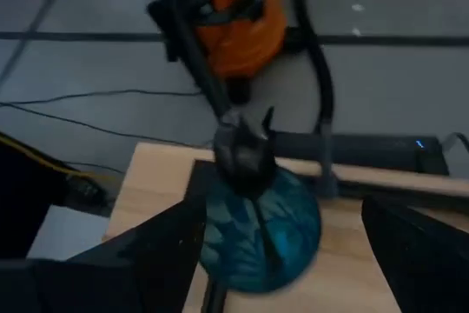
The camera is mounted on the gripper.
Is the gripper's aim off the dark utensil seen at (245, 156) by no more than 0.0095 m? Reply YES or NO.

NO

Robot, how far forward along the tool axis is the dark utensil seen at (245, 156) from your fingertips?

Something like 0.077 m.

